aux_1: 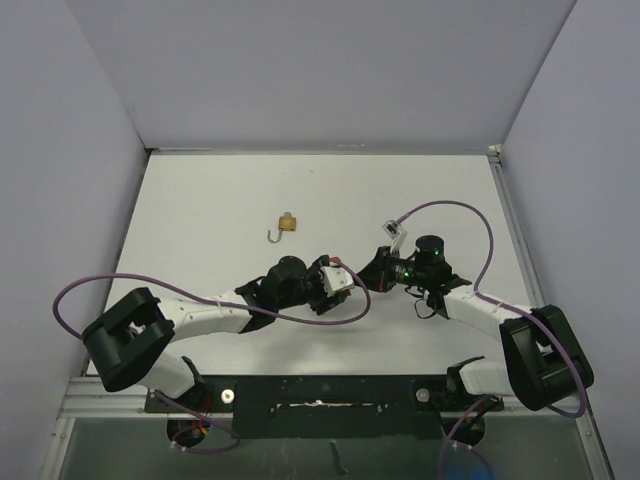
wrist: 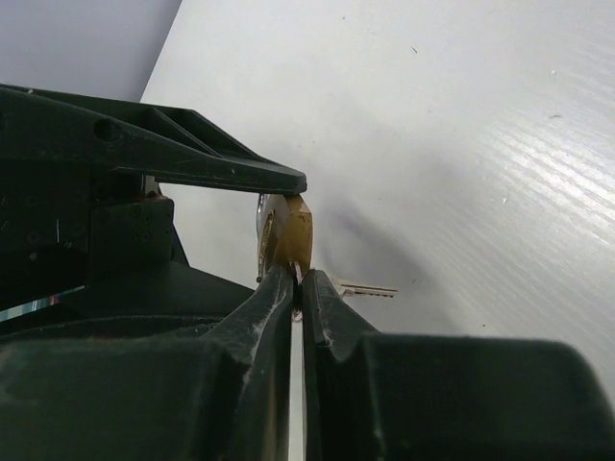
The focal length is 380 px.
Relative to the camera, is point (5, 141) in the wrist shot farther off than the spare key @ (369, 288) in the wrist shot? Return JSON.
{"estimate": false}
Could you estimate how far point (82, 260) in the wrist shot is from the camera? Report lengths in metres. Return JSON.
{"estimate_m": 0.166}
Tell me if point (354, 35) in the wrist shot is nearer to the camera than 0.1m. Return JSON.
{"estimate": false}
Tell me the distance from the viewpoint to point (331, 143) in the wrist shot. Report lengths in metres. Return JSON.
{"estimate_m": 0.294}
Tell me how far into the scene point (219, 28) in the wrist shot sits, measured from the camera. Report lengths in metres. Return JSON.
{"estimate_m": 0.470}
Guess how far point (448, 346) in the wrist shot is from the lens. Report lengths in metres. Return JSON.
{"estimate_m": 0.033}
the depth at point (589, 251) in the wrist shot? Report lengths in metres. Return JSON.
{"estimate_m": 0.168}
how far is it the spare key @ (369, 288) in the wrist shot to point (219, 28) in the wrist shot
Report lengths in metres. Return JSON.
{"estimate_m": 0.401}
